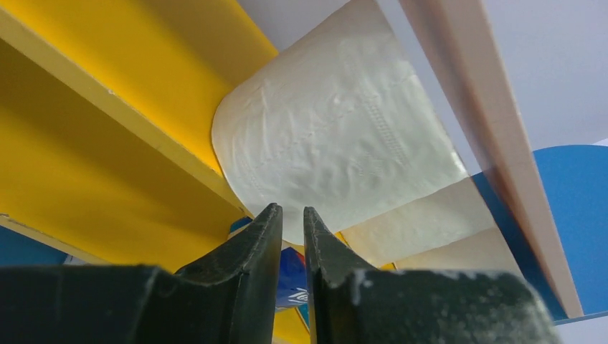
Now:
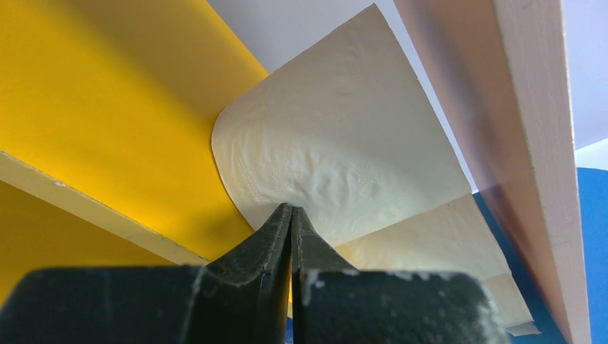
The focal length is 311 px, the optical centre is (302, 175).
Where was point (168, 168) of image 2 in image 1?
[188, 101]
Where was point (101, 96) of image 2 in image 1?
[139, 41]
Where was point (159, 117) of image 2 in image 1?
[183, 64]
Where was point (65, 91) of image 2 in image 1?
[114, 32]
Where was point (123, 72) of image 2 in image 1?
[156, 28]
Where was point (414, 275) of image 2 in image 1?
on the gripper
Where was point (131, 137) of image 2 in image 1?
[161, 73]
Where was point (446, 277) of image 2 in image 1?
on the gripper
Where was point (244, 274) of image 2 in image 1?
on the gripper
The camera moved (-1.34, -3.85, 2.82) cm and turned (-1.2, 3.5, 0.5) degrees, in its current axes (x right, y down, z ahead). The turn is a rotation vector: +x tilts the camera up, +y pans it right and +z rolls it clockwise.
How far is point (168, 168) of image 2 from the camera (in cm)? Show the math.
In image 1: (188, 101)
Lens distortion: small
Corrected for the turn = (188, 101) rotated by (1.2, -3.5, -0.5) degrees = (165, 93)
Parallax in y = 93 − 168 = -75 px
Pixels from centre = 93 − 175 = -82 px
Depth = (focal length × move down − pixels from centre × move ahead) ÷ parallax = (311 × (-3.85) − (-82) × 2.82) ÷ (-75) = (-1197.35 − (-231.24)) ÷ (-75) = -966.11 ÷ (-75) = 12.9 cm
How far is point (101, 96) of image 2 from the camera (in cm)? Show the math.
In image 1: (139, 41)
Lens distortion: small
Corrected for the turn = (139, 41) rotated by (1.2, -3.5, -0.5) degrees = (111, 30)
Parallax in y = 30 − 96 = -66 px
Pixels from centre = 30 − 175 = -145 px
Depth = (focal length × move down − pixels from centre × move ahead) ÷ parallax = (311 × (-3.85) − (-145) × 2.82) ÷ (-66) = (-1197.35 − (-408.9)) ÷ (-66) = -788.45 ÷ (-66) = 11.9 cm
